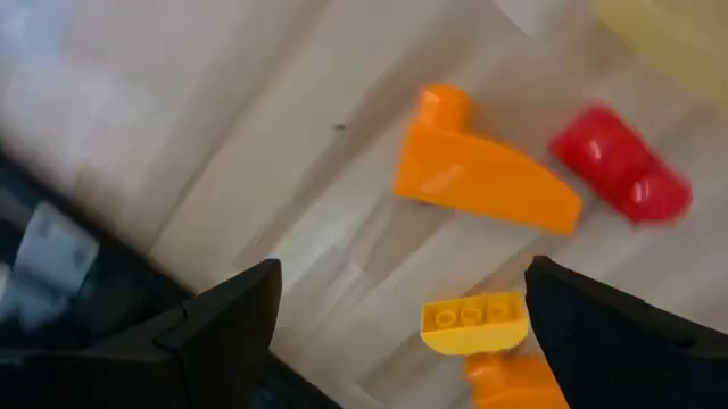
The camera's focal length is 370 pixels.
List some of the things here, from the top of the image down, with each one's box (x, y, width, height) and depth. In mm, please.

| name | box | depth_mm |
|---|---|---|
| yellow plastic object | [394, 85, 187, 149] | 187 |
| red toy brick | [549, 106, 143, 118] | 170 |
| yellow plastic object | [421, 292, 107, 64] | 219 |
| yellow plastic object | [465, 354, 104, 55] | 237 |

